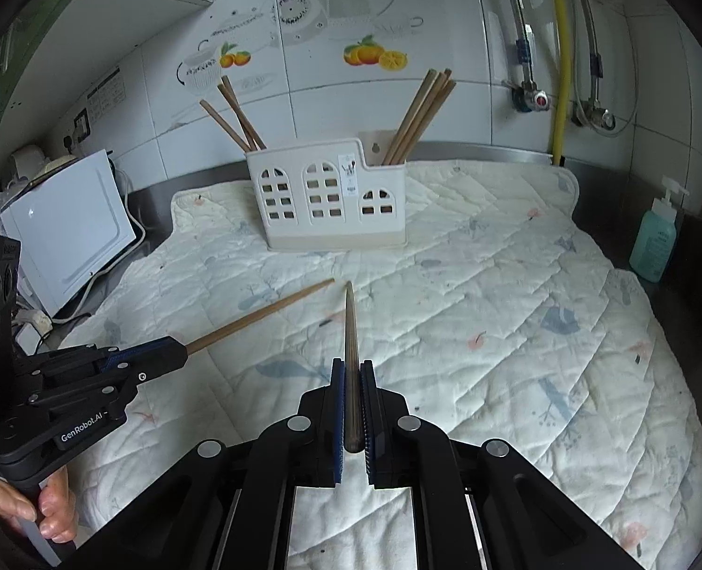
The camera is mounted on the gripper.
* **pixel [332, 440] camera distance:** 71 millimeters
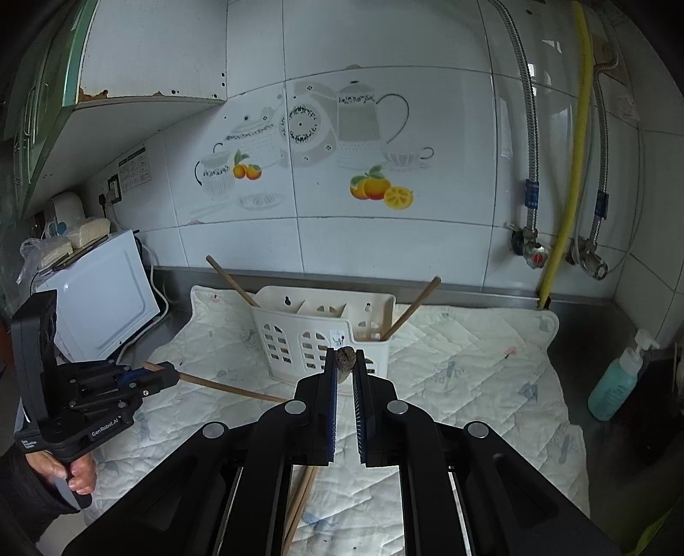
* **pixel [154, 388] camera distance:** 174 millimeters
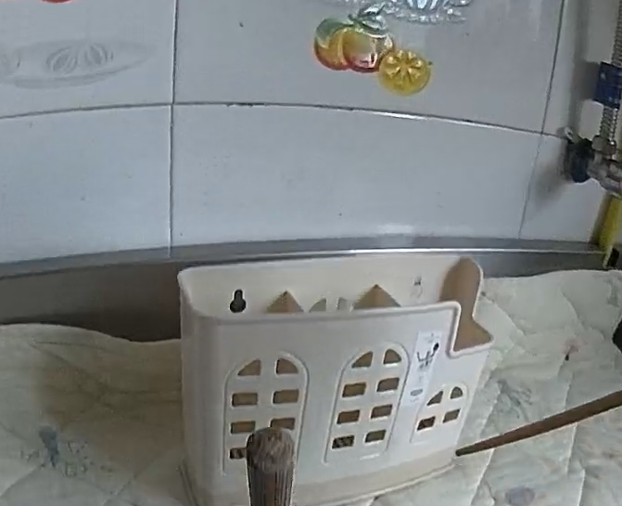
* **pixel [80, 378] camera distance:** 390 millimeters
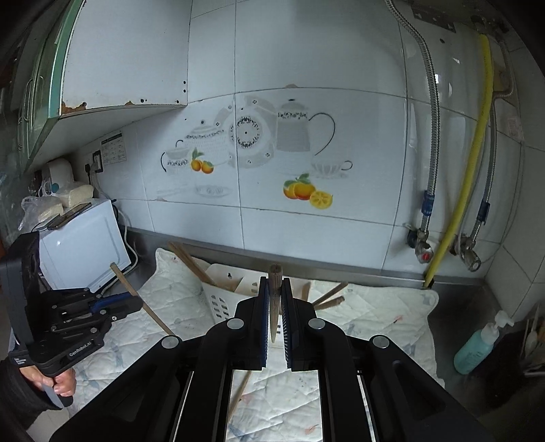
* **pixel [322, 347] camera distance:** 67 millimeters
